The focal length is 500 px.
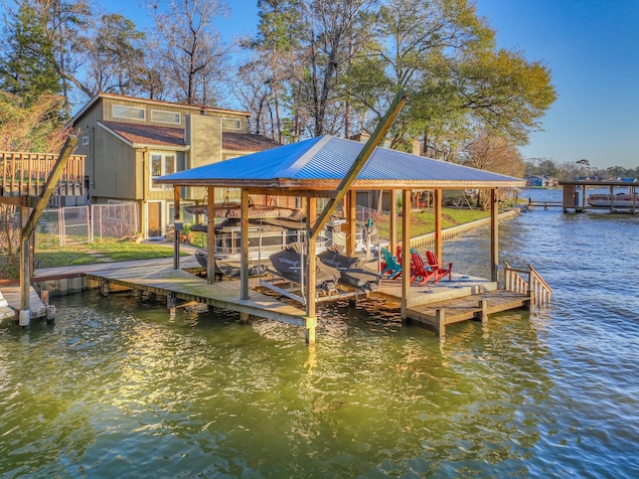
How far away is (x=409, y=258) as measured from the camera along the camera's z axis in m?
13.1

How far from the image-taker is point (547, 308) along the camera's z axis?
626 inches

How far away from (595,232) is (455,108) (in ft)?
50.3

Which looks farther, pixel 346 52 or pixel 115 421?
pixel 346 52

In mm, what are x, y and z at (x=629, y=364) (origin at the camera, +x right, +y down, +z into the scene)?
(6903, 2791, 11129)

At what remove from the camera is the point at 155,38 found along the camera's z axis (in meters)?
43.8

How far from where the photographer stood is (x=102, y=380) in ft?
32.3

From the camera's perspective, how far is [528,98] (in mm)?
36714

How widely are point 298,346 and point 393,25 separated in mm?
35413

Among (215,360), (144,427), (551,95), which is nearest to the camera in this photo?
(144,427)

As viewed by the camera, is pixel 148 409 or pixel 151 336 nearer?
pixel 148 409

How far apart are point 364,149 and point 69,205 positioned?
99.6ft

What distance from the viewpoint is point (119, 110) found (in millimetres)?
31464

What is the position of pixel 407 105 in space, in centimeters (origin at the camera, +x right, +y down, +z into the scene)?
(681, -1045, 3886)

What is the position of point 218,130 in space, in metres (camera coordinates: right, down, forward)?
(-6.10, -6.62, 30.28)

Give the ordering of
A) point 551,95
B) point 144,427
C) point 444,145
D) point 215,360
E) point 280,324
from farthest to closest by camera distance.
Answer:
1. point 444,145
2. point 551,95
3. point 280,324
4. point 215,360
5. point 144,427

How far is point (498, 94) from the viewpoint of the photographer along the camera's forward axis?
37.2 metres

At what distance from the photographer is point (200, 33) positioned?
145 feet

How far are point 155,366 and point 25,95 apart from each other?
33.6 meters

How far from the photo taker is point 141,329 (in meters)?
13.4

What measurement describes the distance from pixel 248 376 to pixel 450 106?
3174cm

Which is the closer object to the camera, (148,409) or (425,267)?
(148,409)

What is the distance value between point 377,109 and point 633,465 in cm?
3685
